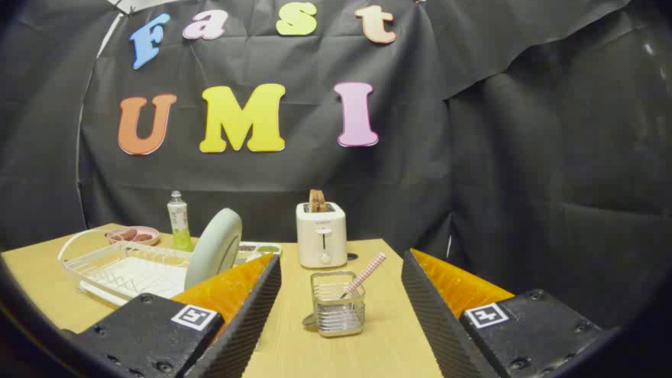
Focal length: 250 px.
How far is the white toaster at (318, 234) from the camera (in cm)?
61.5
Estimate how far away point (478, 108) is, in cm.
79.0
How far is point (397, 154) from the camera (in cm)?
102.3
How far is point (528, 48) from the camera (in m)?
0.471
